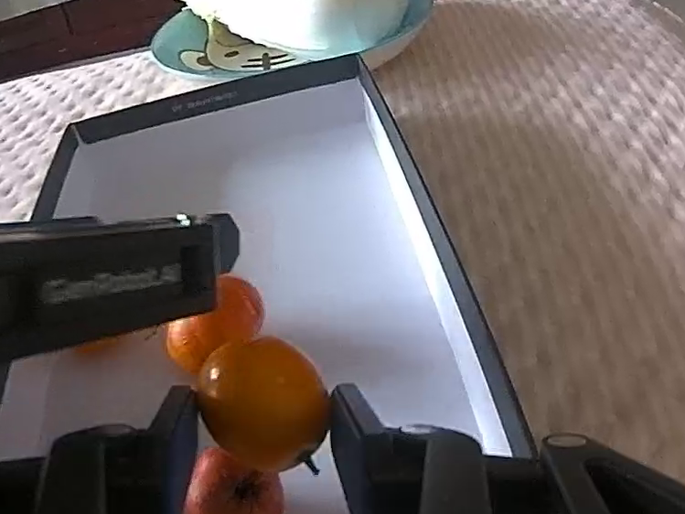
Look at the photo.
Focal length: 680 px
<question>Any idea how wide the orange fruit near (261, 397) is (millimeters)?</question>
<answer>about 25 mm</answer>
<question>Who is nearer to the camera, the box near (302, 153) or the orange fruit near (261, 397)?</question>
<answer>the orange fruit</answer>
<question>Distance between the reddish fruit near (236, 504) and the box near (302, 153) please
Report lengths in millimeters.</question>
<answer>about 228 mm</answer>
